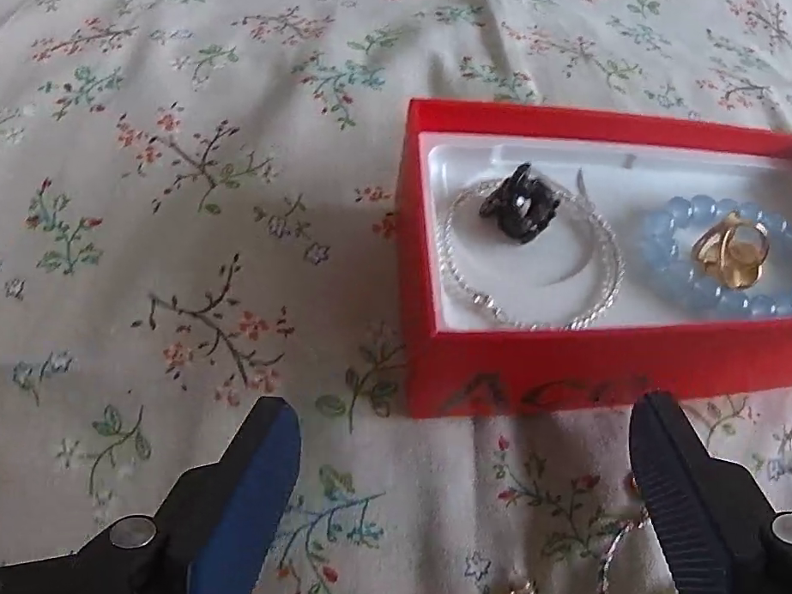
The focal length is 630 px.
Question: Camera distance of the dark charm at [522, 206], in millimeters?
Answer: Estimated at 207 millimeters.

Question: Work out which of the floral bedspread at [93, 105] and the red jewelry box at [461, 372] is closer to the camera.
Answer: It's the red jewelry box.

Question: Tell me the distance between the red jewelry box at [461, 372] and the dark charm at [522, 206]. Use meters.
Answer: About 0.061 meters.

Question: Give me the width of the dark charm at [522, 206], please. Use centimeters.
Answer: 2.2 centimeters or so.

